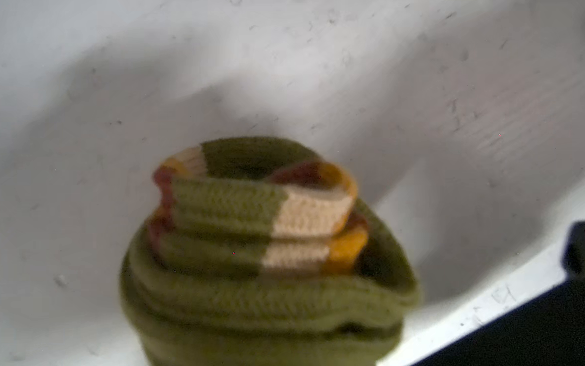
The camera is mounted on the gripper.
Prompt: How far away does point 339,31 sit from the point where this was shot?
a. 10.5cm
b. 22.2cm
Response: a

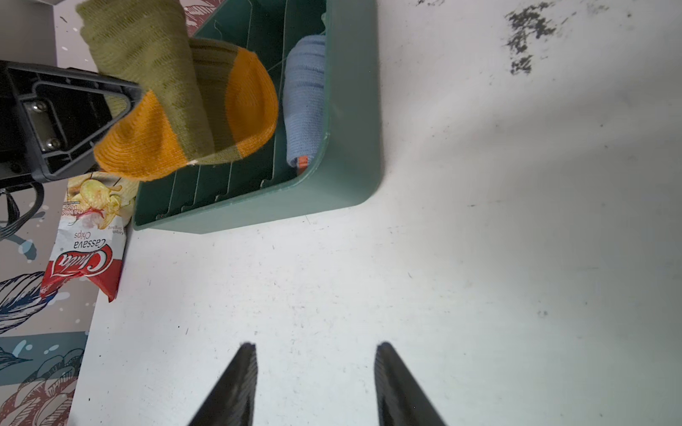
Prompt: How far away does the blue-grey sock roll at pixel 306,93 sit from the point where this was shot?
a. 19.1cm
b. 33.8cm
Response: a

